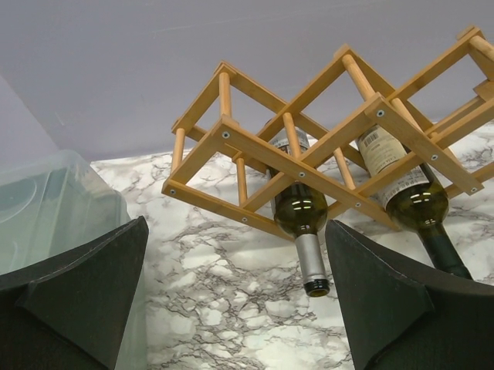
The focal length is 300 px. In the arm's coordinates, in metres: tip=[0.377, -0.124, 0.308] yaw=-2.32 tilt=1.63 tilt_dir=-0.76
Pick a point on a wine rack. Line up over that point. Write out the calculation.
Wine rack: pixel (387, 107)
Where the gripper would land: (268, 368)
Gap right in the image ≈ 0.134 m
Gap up in the image ≈ 0.164 m
Image right, in the arm's axes = (cos(yaw), sin(yaw)) = (cos(-2.32), sin(-2.32)) = (-0.681, -0.732)
Image up, in the arm's axes = (-sin(yaw), cos(yaw)) = (0.732, -0.681)
Move = gap right × image right + gap up × image up = 0.134 × (-0.681, -0.732) + 0.164 × (0.732, -0.681) = (0.029, -0.210) m
Goal = tip + move = (0.377, -0.124) + (0.029, -0.210) = (0.406, -0.334) m
Length of the move = √(0.029² + (-0.210)²) = 0.212 m
Lined up before moving (within 0.02 m)? 0.212 ≥ 0.02, so no
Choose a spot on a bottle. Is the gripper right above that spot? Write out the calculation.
Bottle: pixel (415, 202)
Where the gripper would land: (268, 368)
Gap right in the image ≈ 0.194 m
Gap up in the image ≈ 0.150 m
Image right, in the arm's axes = (cos(yaw), sin(yaw)) = (cos(-2.32), sin(-2.32)) = (-0.681, -0.732)
Image up, in the arm's axes = (-sin(yaw), cos(yaw)) = (0.732, -0.681)
Move = gap right × image right + gap up × image up = 0.194 × (-0.681, -0.732) + 0.150 × (0.732, -0.681) = (-0.022, -0.244) m
Goal = tip + move = (0.377, -0.124) + (-0.022, -0.244) = (0.355, -0.368) m
Length of the move = √((-0.022)² + (-0.244)²) = 0.245 m
Lined up (within 0.02 m)? 0.245 ≥ 0.02, so no
